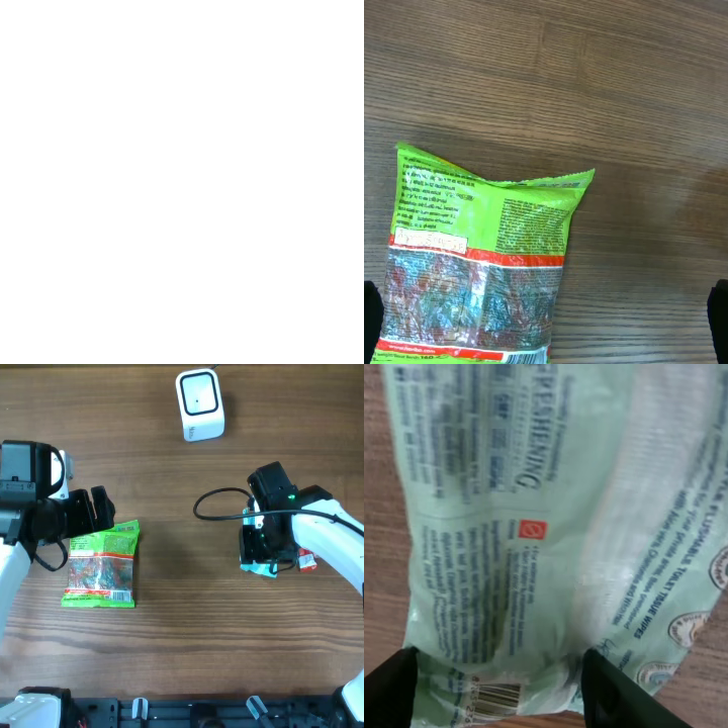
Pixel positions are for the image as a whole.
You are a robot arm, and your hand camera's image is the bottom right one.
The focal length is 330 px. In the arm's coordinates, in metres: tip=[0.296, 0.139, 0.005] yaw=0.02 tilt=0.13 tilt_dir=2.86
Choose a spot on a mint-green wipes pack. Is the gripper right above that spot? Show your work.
Mint-green wipes pack: at (584, 496)
Where the gripper would land: (499, 661)
Error right in the image ≈ 0.021 m
Error up in the image ≈ 0.049 m
Image right, in the arm's axes = (cos(yaw), sin(yaw)) = (cos(0.02), sin(0.02)) = (1.000, 0.020)
Image up, in the arm's axes = (-sin(yaw), cos(yaw)) = (-0.020, 1.000)
Move = error right × image right + error up × image up = 0.021 × (1.000, 0.020) + 0.049 × (-0.020, 1.000) = (0.020, 0.049) m
Target = tip + move = (0.296, 0.139) + (0.020, 0.049) = (0.316, 0.188) m
Length of the move = √(0.020² + 0.049²) = 0.053 m
Lined up (within 0.02 m)? 0.053 ≥ 0.02, so no
